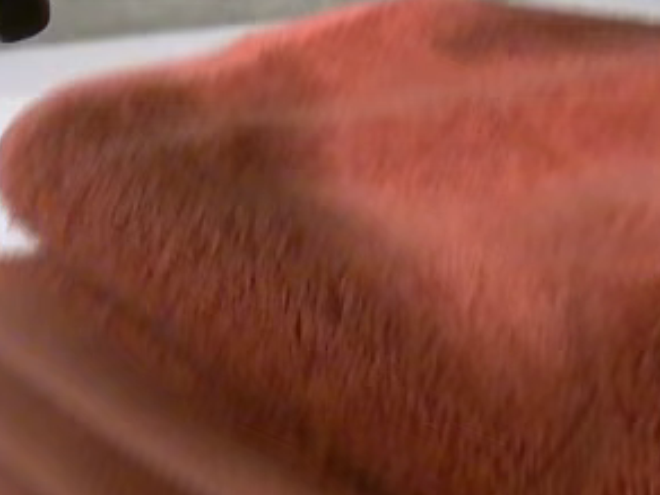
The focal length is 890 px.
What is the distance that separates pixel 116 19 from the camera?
64.3 centimetres

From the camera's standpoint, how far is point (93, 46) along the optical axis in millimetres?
625

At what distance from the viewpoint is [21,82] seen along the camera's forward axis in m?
0.533

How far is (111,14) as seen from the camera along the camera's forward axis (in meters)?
0.640
